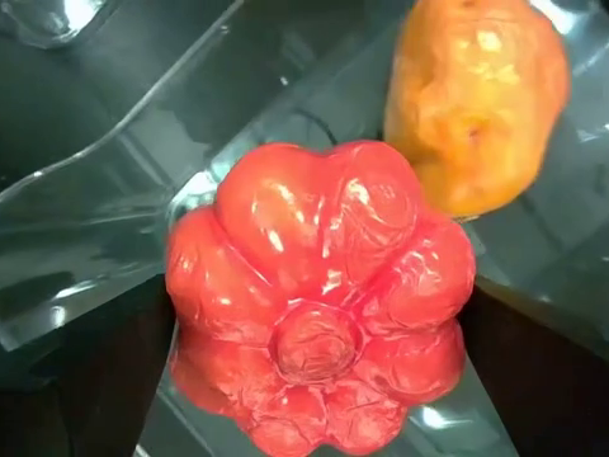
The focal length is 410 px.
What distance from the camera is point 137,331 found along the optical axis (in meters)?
0.082

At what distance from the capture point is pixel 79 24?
0.213 m

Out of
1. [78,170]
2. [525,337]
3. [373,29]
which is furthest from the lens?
[78,170]

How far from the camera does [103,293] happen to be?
230 millimetres

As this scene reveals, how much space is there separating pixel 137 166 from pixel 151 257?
5.0 centimetres

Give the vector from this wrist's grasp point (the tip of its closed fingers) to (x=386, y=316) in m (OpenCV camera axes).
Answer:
(0.012, 0.001, -0.019)

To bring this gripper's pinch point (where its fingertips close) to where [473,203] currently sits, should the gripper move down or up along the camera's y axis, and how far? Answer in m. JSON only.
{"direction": "up", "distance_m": 0.028}

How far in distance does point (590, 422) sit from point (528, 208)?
153 mm

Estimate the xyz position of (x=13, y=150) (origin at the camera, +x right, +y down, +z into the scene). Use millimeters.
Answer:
(-165, -44, 225)

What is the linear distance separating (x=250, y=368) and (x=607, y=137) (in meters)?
0.199

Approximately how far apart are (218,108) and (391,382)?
0.545 ft

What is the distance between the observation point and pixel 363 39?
202mm

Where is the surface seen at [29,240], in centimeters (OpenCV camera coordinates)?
(-15.9, 0.7, 23.0)

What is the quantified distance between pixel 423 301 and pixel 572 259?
0.156 meters

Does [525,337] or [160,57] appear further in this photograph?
[160,57]

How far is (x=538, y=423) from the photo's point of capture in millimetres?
80

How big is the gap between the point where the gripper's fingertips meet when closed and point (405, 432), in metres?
0.153

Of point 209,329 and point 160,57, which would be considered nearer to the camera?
point 209,329

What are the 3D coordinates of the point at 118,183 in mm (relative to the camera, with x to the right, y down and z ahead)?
(-102, -25, 222)

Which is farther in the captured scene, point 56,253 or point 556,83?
point 56,253

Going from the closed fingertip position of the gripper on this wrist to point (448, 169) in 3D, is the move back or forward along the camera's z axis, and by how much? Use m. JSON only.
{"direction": "forward", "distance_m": 0.038}

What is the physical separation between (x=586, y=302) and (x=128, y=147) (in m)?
0.247

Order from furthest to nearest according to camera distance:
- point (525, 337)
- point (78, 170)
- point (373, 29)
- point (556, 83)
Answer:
point (78, 170) → point (373, 29) → point (556, 83) → point (525, 337)

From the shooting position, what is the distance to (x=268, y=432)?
95 millimetres

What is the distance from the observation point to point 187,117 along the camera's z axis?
0.704 feet

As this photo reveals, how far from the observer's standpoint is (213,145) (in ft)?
0.705

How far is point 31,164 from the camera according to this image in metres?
0.225
